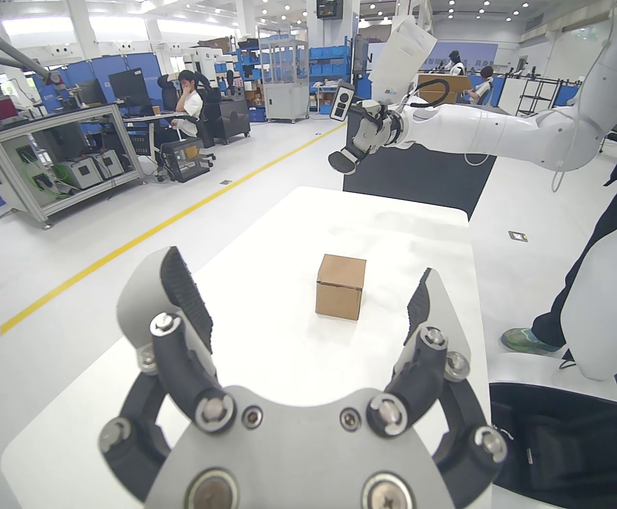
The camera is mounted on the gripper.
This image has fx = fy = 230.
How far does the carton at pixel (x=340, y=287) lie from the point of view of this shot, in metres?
0.394 metres.

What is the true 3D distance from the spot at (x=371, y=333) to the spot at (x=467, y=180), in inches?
44.9 inches.

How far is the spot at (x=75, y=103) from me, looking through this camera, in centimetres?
237.3 centimetres.

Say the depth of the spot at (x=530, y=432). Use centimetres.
57.7 centimetres.

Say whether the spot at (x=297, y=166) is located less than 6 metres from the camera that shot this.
Yep.

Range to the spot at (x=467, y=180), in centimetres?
112.4 centimetres.

